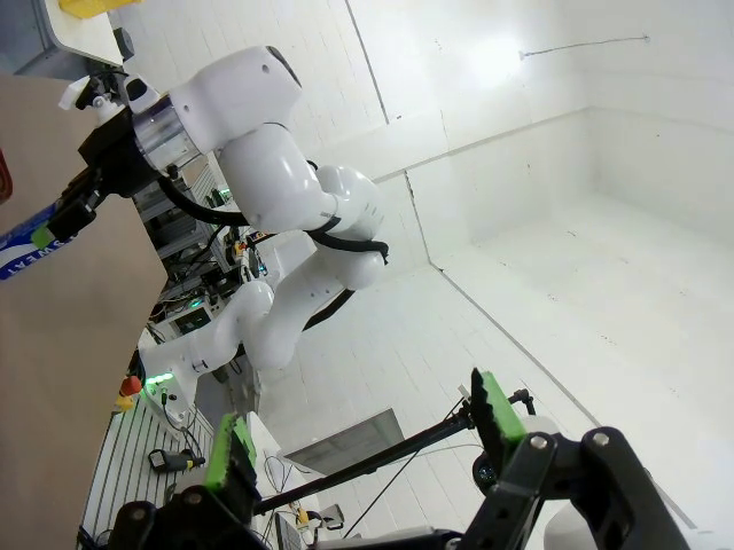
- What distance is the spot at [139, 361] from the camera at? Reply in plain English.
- From the viewpoint of this photo, the spot at [139, 361] is 3.0 feet away.
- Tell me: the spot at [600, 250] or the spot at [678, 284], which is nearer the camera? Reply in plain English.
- The nearer to the camera, of the spot at [600, 250] and the spot at [678, 284], is the spot at [678, 284].
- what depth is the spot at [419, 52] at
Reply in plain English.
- The spot at [419, 52] has a depth from the camera of 11.1 feet.
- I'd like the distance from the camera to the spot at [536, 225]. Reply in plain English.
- Along the camera's viewing axis, the spot at [536, 225] is 14.1 feet out.
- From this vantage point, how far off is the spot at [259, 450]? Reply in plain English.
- The estimated depth of the spot at [259, 450] from the camera is 4.1 feet.
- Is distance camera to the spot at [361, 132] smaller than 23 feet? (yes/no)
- Yes
